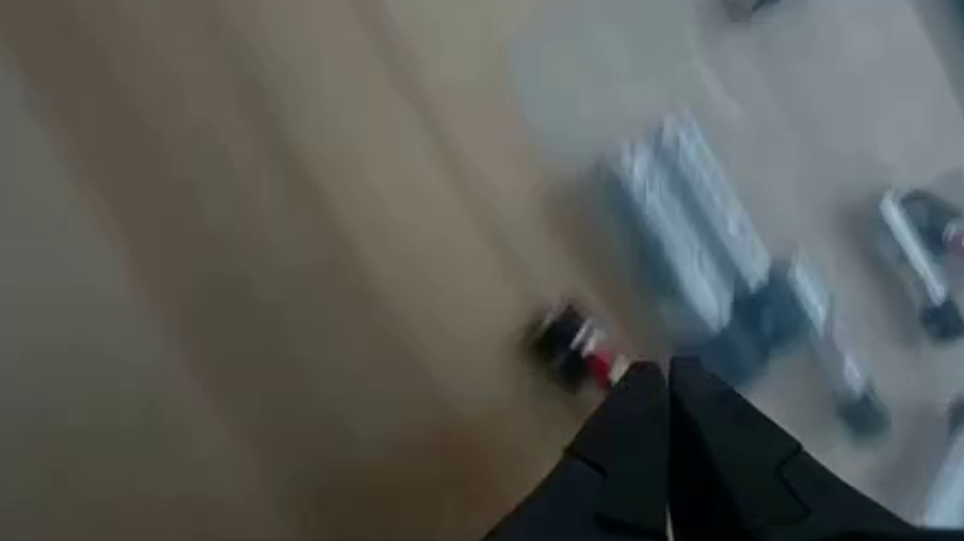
The silvery battery at x=691, y=283 sits 2 centimetres from the gripper's fingertips.
